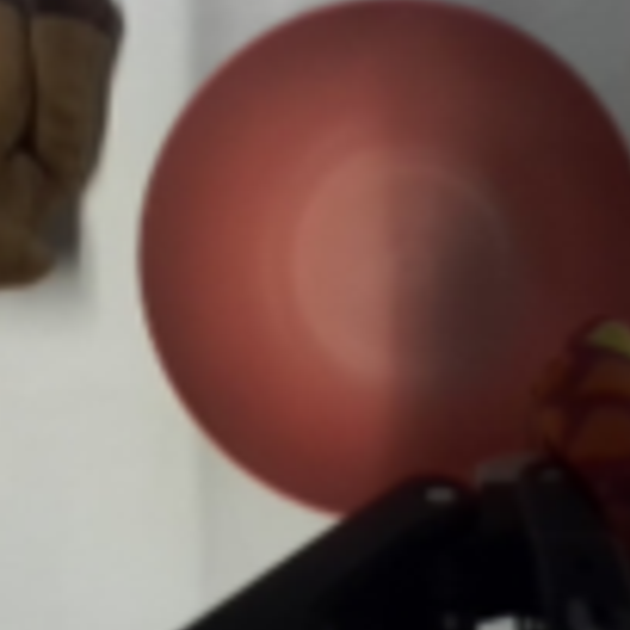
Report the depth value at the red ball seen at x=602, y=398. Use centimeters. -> 12.1
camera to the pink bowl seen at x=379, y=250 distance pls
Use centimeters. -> 30.7
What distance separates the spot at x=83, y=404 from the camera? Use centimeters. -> 35.1
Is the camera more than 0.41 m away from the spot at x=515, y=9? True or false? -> false
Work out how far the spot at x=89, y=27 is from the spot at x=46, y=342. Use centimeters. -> 13.3
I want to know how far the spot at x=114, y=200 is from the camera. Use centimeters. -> 33.9
